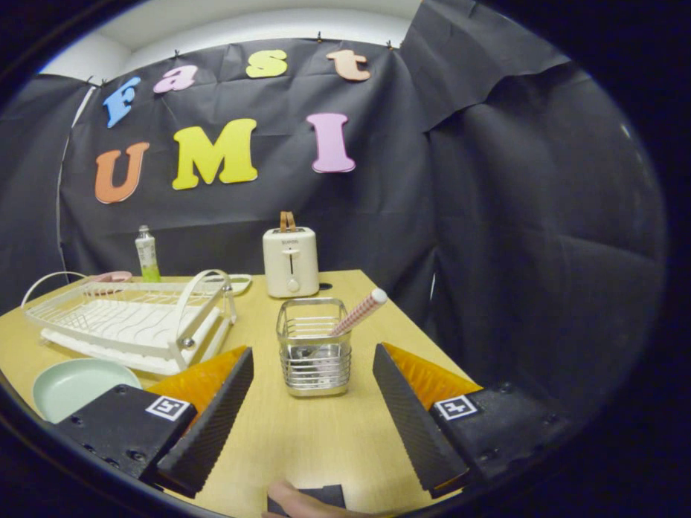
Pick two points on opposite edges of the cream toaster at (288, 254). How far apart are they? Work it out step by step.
Real size ≈ 11.9 cm
Edge pixels: (263, 256), (316, 252)
Size in the image = √((316 − 263)² + (256 − 252)²) = 53 px
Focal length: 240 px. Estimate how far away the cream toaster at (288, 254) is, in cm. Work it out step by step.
Depth = focal length × real size / size in the image = 240 × 11.9 / 53 = 53.9 cm
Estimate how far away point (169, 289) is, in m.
0.418
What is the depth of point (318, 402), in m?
0.208
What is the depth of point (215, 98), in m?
0.760
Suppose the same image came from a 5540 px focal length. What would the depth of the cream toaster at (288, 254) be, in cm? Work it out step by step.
Depth = focal length × real size / size in the image = 5540 × 11.9 / 53 = 1243.9 cm
